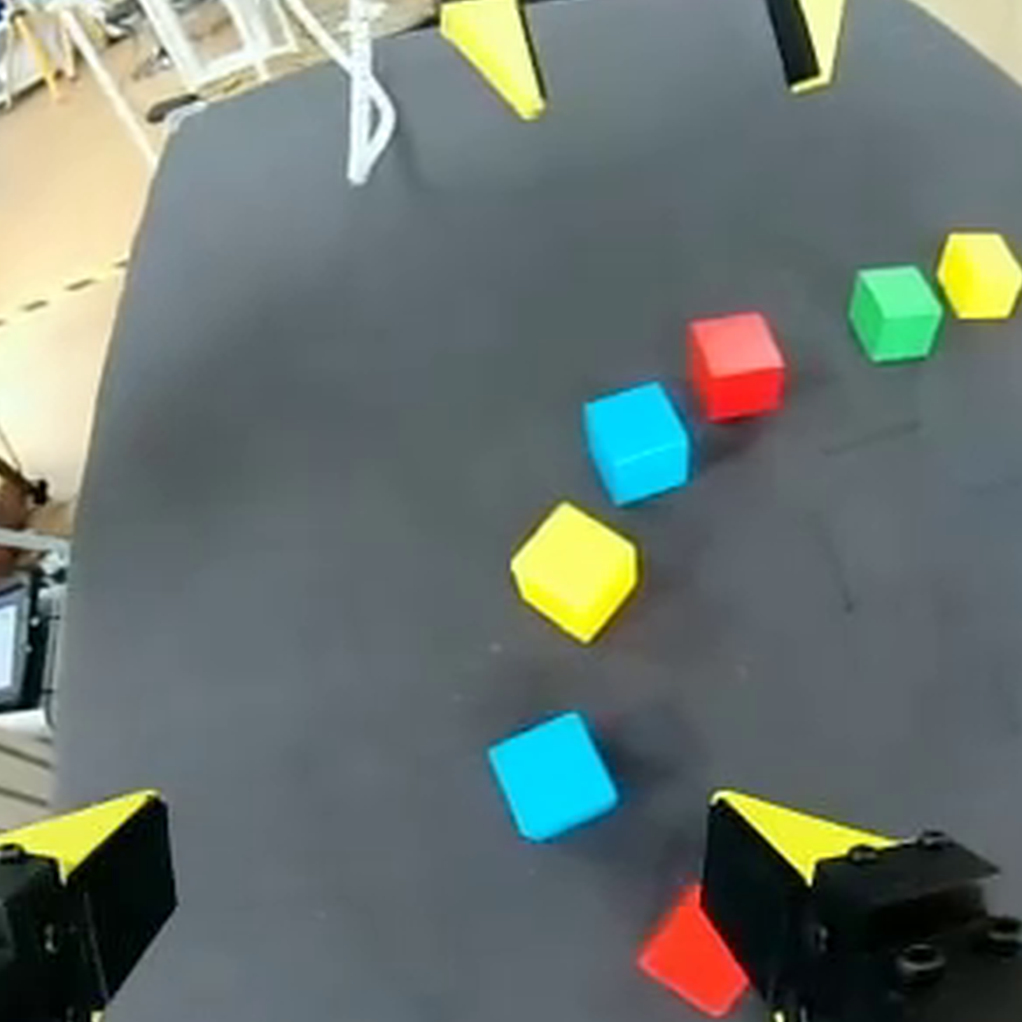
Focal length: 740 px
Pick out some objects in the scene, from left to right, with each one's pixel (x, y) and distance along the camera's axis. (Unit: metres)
1. blue cube: [554, 778], 0.211 m
2. yellow cube: [572, 568], 0.240 m
3. blue cube: [638, 442], 0.258 m
4. red cube: [687, 957], 0.176 m
5. red cube: [736, 358], 0.266 m
6. green cube: [897, 313], 0.259 m

